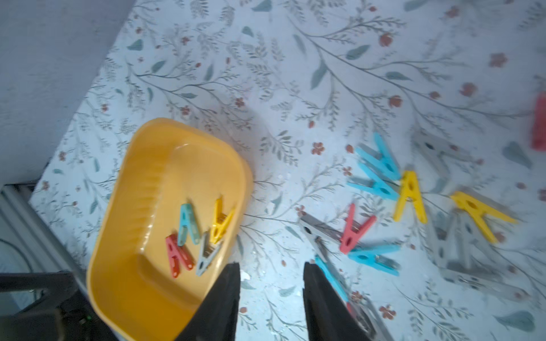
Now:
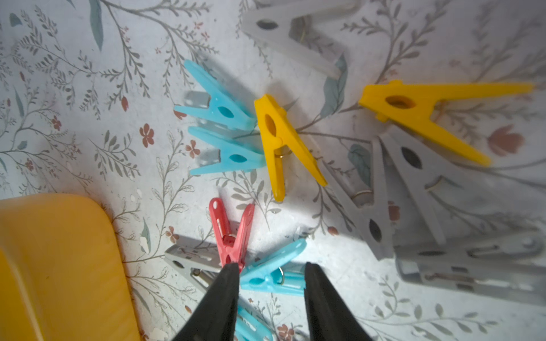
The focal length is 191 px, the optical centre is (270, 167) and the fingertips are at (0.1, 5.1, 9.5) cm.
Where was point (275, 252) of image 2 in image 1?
[374, 247]
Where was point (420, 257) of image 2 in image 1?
[456, 271]
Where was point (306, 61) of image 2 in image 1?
[437, 167]
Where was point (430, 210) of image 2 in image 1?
[468, 253]
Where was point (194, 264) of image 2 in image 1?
[321, 234]
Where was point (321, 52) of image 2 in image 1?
[444, 167]
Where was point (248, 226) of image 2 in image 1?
[369, 227]
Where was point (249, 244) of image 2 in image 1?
[361, 237]
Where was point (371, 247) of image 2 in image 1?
[432, 260]
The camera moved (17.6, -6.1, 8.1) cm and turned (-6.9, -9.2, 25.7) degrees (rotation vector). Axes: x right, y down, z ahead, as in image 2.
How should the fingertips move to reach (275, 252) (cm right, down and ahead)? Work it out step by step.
Same point in image 1: (374, 247)
Lens distortion: small
Without the rotation = (374, 247) rotated by (6.9, 9.2, -25.7) degrees = (436, 166)
Shift in x = 436 - 275 = 161 px
Pixels from centre = 436 - 270 = 166 px
Depth = (focal length * move right - pixels from centre * move ahead) / shift = (191 * 17.6 - 166 * 8.1) / 161 = (3361.6 - 1344.6) / 161 = 2017 / 161 = 12.5 cm
Right of the camera ≈ 0.3 cm
Down from the camera ≈ 5.2 cm
From the fingertips = (right, down, depth) - fingertips = (0.3, 5.2, 12.5) - (0.1, 5.1, 9.5) = (0.2, 0.1, 3.0) cm
Between the fingers? no
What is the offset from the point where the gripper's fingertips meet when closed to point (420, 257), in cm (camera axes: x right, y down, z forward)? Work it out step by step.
Same point in image 1: (456, 271)
Lens distortion: small
Without the rotation = (456, 271) rotated by (6.9, 9.2, -25.7) degrees = (548, 150)
Shift in x = 548 - 420 = 128 px
Pixels from centre = 548 - 270 = 278 px
Depth = (focal length * move right - pixels from centre * move ahead) / shift = (191 * 17.6 - 278 * 8.1) / 128 = (3361.6 - 2251.8) / 128 = 1109.8 / 128 = 8.7 cm
Right of the camera ≈ 6.8 cm
Down from the camera ≈ 3.8 cm
From the fingertips = (right, down, depth) - fingertips = (6.8, 3.8, 8.7) - (0.1, 5.1, 9.5) = (6.7, -1.3, -0.8) cm
Between the fingers? no
